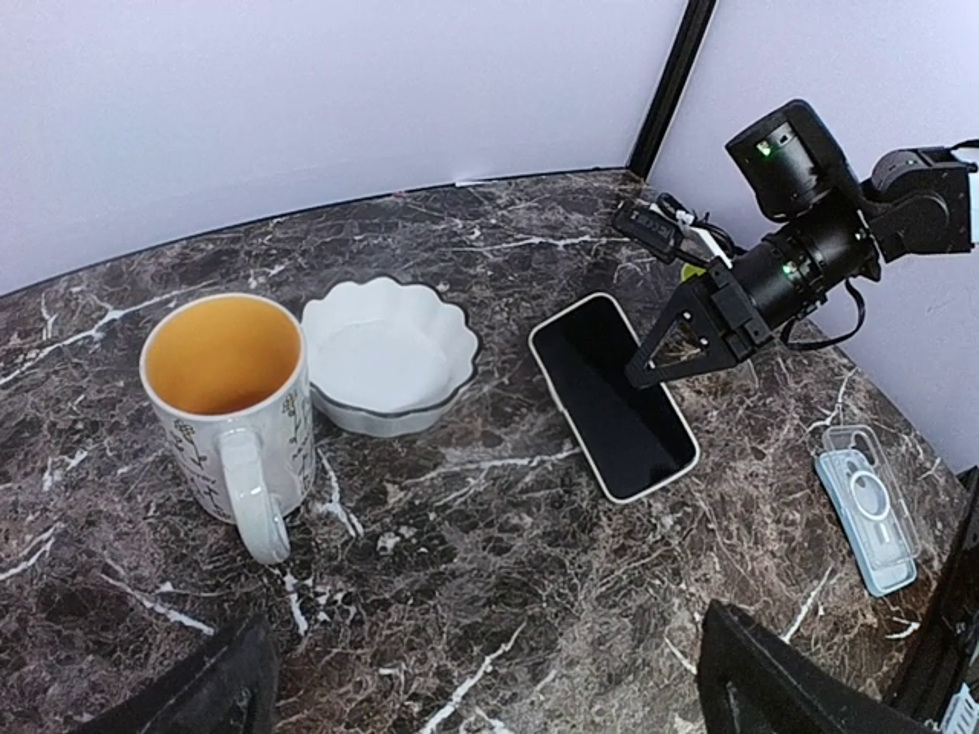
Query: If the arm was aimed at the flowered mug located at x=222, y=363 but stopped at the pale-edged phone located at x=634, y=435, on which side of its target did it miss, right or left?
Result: Right
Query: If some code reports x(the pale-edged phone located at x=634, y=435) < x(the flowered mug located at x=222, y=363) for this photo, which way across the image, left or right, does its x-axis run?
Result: Left
